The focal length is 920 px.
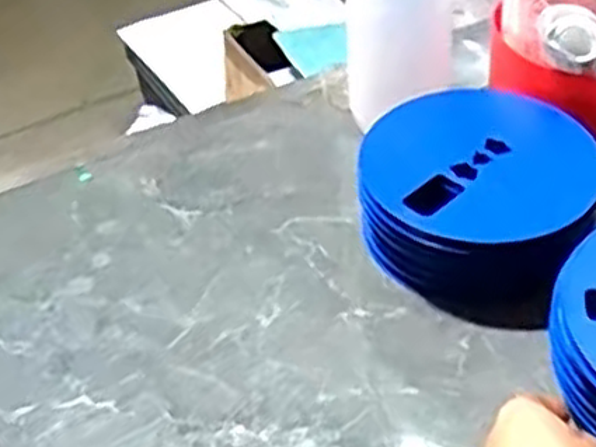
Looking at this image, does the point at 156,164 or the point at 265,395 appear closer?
the point at 265,395

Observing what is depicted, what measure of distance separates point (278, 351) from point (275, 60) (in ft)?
2.50

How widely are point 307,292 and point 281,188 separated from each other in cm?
12.3

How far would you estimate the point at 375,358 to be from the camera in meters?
0.63

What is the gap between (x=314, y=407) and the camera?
1.988 ft

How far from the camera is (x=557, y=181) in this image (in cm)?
63.5

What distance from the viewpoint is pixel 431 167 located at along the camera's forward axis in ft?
2.13

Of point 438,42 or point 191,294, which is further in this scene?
point 438,42

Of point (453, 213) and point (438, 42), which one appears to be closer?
point (453, 213)

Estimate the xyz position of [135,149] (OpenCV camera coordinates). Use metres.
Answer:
(-0.141, -0.066, 0.826)

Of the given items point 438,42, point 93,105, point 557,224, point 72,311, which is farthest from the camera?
point 93,105

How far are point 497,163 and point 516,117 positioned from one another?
0.190 feet

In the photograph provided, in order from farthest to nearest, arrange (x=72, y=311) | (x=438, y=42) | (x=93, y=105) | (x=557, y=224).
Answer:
(x=93, y=105), (x=438, y=42), (x=72, y=311), (x=557, y=224)

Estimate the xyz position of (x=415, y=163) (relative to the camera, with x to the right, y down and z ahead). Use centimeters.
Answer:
(8.4, -4.3, 65.2)

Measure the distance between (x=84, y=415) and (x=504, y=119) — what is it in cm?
36.1

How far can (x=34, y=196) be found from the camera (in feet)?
2.60

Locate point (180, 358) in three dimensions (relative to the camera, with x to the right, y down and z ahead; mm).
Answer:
(-79, 91, 650)

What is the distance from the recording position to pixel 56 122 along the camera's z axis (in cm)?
165.0

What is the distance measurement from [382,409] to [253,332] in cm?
11.2

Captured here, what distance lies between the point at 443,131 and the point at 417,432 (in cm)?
22.0

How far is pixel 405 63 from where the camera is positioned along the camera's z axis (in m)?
0.77

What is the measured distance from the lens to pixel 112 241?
0.74 m

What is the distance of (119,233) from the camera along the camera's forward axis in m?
0.75
